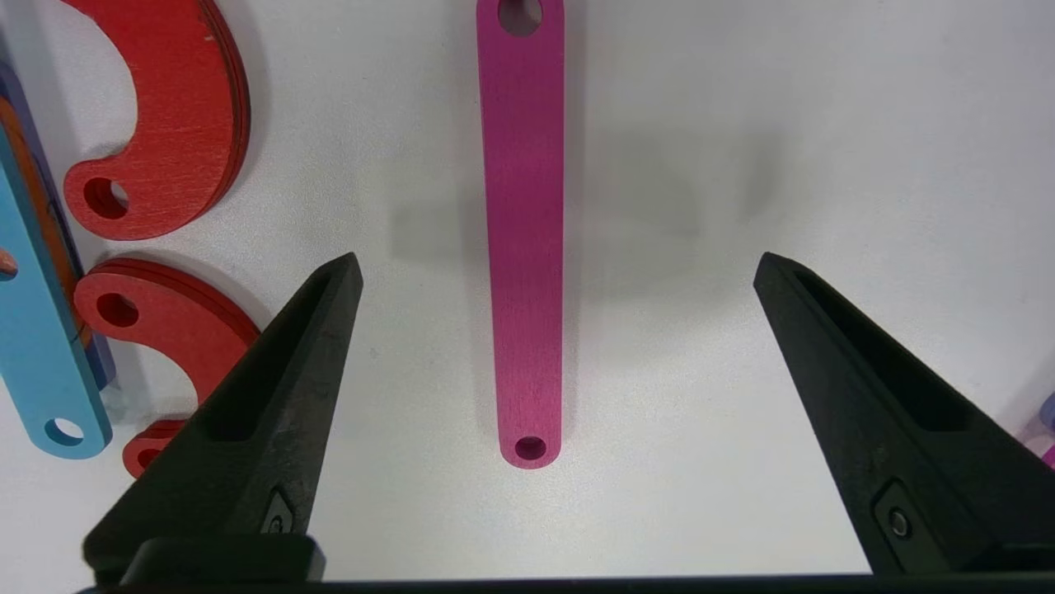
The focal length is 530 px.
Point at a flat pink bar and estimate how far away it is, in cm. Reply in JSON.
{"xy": [523, 239], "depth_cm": 12.9}
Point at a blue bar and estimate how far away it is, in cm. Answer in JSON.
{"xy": [41, 329], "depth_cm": 13.2}
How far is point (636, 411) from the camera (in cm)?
15.8
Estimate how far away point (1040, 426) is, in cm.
16.2
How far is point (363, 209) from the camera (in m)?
0.13
